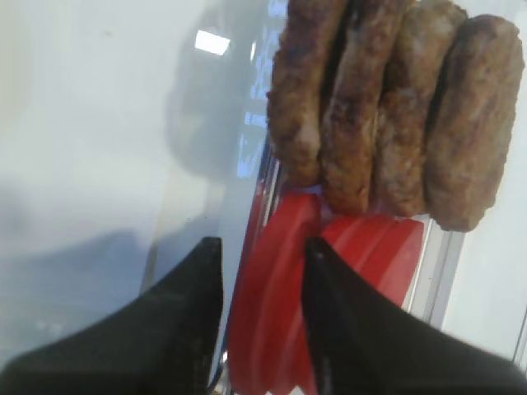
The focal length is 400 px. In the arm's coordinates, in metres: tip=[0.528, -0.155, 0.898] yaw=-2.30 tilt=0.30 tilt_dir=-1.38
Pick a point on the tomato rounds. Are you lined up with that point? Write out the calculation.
Tomato rounds: at (276, 313)
Going straight down, the gripper lands at: (262, 264)
Gap right in the image ≈ 0.003 m
Gap up in the image ≈ -0.014 m
Image right, in the arm's axes = (cos(yaw), sin(yaw)) = (cos(-2.30), sin(-2.30)) = (-0.666, -0.746)
Image up, in the arm's axes = (-sin(yaw), cos(yaw)) = (0.746, -0.666)
Move = gap right · image right + gap up · image up = 0.003 · (-0.666, -0.746) + (-0.014) · (0.746, -0.666) = (-0.012, 0.007) m
Target = tip + move = (0.528, -0.155) + (-0.012, 0.007) = (0.516, -0.148) m
Length of the move = √((-0.012)² + 0.007²) = 0.014 m
Lined up (within 0.02 m)? 0.014 < 0.02, so yes
